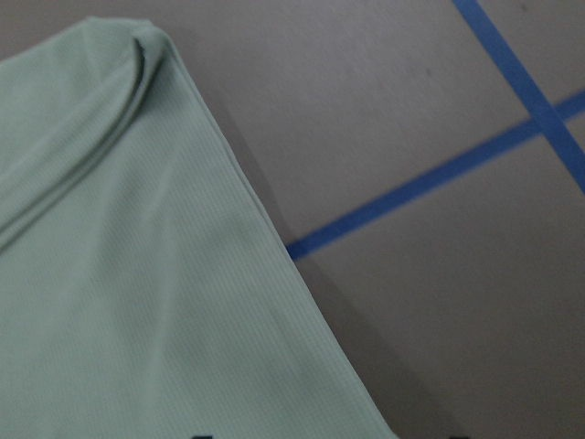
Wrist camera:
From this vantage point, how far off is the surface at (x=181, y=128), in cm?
Somewhere near 25.2 cm.
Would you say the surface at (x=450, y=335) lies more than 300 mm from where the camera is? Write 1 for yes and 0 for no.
0
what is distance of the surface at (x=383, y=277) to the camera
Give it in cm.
Somewhere near 21.0 cm.
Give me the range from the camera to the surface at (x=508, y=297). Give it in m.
Its depth is about 0.194 m.
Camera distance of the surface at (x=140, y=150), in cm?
Roughly 25.8 cm from the viewpoint.
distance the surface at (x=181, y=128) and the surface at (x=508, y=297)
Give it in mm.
Just about 197 mm.
